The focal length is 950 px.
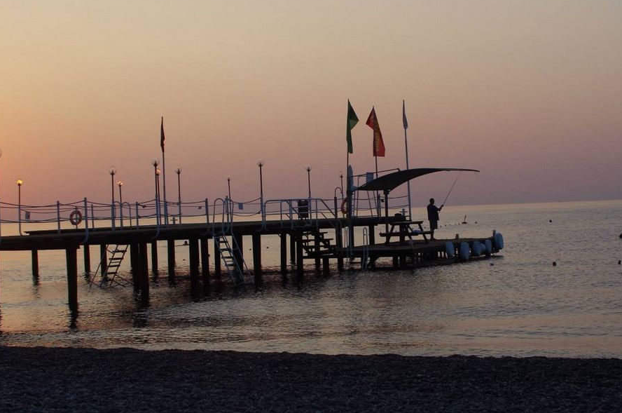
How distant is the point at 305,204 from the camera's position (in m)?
45.7

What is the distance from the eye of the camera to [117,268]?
42.2m

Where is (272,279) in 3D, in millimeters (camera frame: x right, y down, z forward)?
(-1672, 3233, 42404)

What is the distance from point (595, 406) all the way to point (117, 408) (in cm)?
542

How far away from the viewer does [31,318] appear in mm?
28965

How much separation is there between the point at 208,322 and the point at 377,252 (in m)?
19.0

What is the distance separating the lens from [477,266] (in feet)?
159

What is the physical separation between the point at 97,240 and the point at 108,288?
28.2ft

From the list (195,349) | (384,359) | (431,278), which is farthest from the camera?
(431,278)

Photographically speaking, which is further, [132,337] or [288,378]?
[132,337]

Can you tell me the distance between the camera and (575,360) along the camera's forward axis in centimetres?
1472

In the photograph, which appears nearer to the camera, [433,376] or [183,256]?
[433,376]

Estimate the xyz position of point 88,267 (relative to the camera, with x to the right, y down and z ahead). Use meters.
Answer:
(-10.75, 2.96, 47.09)

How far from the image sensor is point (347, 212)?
42.9 meters

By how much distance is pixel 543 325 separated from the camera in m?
23.6

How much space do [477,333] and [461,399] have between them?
11273mm

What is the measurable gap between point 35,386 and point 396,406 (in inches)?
193

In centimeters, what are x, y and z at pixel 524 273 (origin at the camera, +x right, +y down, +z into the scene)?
(993, 313, 4362)

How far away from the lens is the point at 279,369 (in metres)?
14.1

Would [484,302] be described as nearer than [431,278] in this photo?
Yes

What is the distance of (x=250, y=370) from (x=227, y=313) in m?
14.8

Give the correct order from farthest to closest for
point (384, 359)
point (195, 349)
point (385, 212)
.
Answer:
1. point (385, 212)
2. point (195, 349)
3. point (384, 359)

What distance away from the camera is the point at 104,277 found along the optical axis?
43123 millimetres
